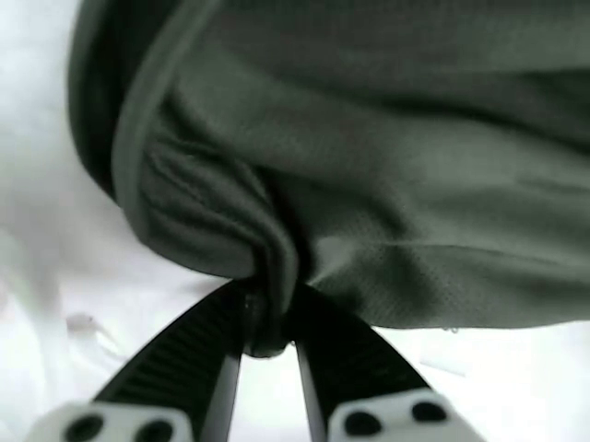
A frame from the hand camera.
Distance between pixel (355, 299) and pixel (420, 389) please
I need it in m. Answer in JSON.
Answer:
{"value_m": 0.048}
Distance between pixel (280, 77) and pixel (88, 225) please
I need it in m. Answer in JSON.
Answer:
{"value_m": 0.065}
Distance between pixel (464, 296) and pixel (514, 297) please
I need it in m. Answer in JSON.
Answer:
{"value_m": 0.018}
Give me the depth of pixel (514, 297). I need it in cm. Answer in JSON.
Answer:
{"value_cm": 12.9}
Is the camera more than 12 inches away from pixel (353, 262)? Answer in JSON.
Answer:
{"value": false}
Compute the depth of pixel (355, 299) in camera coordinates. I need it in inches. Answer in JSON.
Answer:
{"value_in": 5.1}
